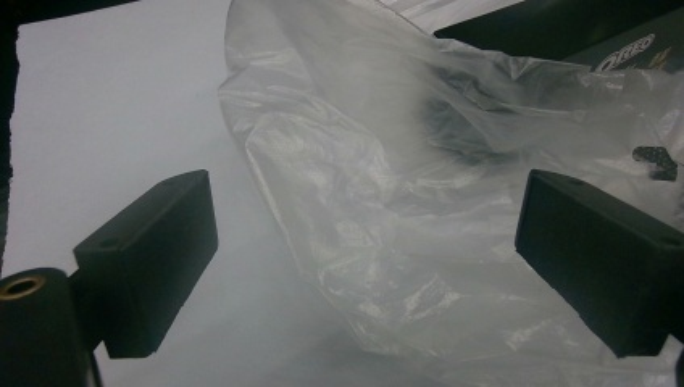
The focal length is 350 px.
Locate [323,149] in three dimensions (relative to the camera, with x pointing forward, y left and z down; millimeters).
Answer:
(163, 8, -20)

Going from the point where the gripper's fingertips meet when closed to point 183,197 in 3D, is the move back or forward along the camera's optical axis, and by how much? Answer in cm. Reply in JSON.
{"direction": "back", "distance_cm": 2.8}

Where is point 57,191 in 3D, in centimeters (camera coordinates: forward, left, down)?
(18.2, 14.9, -0.1)

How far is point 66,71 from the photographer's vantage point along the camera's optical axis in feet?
0.875

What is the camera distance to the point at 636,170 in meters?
0.124

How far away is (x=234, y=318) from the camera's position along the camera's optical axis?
134mm

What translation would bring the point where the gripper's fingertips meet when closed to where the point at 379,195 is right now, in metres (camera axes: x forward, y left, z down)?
(0.046, -0.007, -0.005)

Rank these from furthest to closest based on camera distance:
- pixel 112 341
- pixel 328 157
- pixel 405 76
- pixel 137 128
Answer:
pixel 137 128 → pixel 328 157 → pixel 405 76 → pixel 112 341

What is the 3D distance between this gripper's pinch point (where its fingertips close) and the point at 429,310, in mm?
38

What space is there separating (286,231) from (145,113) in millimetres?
158

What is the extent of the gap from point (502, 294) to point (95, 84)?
291mm

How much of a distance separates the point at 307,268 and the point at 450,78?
84 mm

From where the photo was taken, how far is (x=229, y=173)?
0.186 metres

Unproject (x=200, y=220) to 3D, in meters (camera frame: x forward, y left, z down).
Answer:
(0.092, 0.037, 0.007)

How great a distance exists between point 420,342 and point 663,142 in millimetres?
109

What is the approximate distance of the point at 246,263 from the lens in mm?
150

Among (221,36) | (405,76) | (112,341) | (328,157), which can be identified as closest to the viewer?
(112,341)

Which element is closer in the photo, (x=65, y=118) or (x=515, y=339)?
(x=515, y=339)

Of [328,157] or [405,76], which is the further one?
[328,157]

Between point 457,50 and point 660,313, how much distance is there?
0.085 meters

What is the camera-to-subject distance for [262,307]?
5.38 inches

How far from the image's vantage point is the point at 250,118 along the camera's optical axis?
0.158 meters

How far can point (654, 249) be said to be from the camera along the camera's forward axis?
6.1cm

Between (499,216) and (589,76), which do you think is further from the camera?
(499,216)

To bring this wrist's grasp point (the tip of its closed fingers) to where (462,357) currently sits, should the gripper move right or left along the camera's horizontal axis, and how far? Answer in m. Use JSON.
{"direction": "right", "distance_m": 0.027}

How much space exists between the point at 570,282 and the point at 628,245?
0.058ft

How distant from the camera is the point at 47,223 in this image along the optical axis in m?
0.168
